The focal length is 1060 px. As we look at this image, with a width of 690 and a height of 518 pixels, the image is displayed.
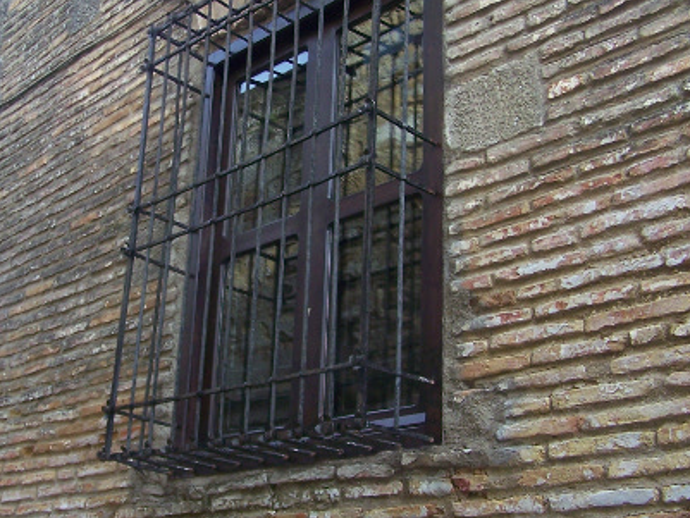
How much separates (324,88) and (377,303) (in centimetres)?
81

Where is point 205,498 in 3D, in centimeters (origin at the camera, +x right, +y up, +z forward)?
(-42, -71, 313)

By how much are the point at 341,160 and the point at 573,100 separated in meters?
0.83

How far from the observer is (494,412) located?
2.54 m

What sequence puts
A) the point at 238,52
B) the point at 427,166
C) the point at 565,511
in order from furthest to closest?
the point at 238,52 → the point at 427,166 → the point at 565,511

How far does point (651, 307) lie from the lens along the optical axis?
2360mm

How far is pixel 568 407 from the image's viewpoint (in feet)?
7.93

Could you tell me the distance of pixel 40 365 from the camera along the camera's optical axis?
400 cm

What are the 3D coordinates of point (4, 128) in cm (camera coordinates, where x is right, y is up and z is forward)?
(-161, 62, 486)

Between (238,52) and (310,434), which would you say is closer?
(310,434)

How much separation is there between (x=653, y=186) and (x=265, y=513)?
1.35m

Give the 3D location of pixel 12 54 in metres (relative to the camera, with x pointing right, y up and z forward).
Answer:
(-1.63, 1.01, 5.06)

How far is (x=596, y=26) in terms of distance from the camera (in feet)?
8.78

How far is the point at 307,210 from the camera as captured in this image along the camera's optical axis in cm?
326

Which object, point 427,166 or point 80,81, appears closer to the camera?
point 427,166

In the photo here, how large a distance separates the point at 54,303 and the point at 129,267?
0.82 metres

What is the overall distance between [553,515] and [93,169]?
2502 mm

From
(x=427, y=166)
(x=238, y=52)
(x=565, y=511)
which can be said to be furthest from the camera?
(x=238, y=52)

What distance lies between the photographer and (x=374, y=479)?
2.71m

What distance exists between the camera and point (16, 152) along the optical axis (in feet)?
15.4

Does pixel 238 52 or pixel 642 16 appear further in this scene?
pixel 238 52

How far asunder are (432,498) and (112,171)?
81.9 inches

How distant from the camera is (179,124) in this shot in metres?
3.66
